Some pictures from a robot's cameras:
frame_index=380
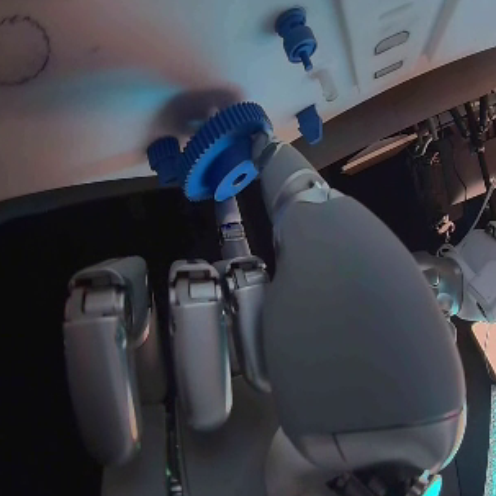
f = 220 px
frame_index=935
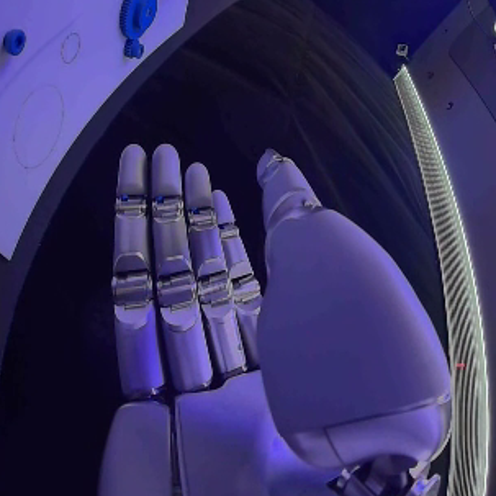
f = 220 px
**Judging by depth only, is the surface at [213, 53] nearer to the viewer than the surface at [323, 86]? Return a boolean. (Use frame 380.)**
True

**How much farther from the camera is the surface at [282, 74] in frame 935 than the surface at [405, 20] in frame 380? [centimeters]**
77.6cm

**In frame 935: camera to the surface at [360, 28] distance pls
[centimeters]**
195.0cm

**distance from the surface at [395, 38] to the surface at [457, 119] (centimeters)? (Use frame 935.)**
145.5cm

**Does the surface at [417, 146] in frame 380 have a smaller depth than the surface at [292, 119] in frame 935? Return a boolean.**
False

